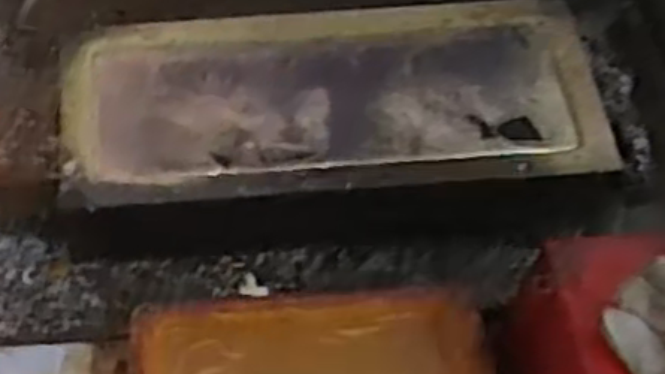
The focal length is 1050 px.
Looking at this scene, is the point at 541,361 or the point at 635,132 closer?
the point at 541,361

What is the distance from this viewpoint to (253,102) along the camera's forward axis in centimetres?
67.4

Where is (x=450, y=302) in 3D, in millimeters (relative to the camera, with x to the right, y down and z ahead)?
(69, 68, 630)

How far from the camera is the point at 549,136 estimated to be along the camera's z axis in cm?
67.5

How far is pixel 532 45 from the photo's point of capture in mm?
716

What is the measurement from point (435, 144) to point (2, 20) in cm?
36.5

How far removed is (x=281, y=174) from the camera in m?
0.64

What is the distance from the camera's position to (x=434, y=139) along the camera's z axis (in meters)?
0.67

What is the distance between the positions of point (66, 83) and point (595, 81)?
350 millimetres

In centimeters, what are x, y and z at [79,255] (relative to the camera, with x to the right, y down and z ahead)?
(-17.0, 4.6, 69.4)

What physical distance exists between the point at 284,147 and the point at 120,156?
10.4 centimetres

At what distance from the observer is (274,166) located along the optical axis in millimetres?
648

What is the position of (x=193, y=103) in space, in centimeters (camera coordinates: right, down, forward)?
(-9.0, -5.4, 67.2)

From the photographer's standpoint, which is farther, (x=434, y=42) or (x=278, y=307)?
(x=434, y=42)

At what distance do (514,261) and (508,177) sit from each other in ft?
0.23

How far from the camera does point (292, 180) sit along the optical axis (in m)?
0.64

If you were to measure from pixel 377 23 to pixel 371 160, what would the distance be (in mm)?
109

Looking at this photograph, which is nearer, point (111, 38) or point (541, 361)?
point (541, 361)

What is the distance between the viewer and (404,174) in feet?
2.11

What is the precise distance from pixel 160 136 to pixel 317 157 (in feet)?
0.33

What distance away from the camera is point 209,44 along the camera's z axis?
2.273 ft
